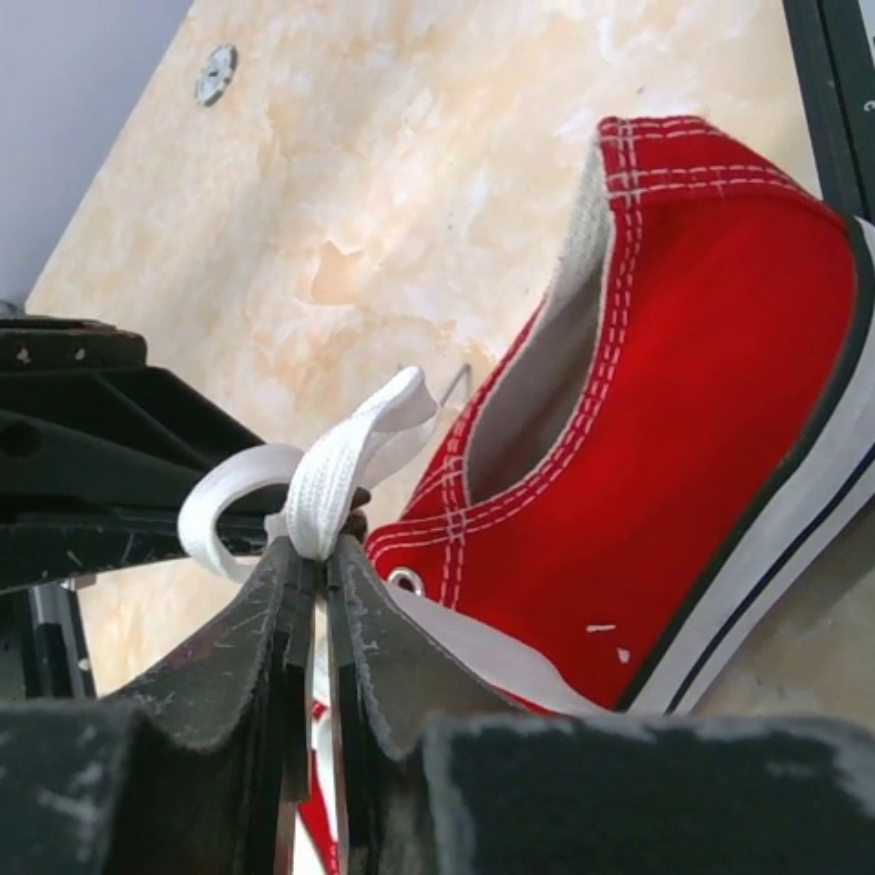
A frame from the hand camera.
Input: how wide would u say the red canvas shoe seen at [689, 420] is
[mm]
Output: 74 mm
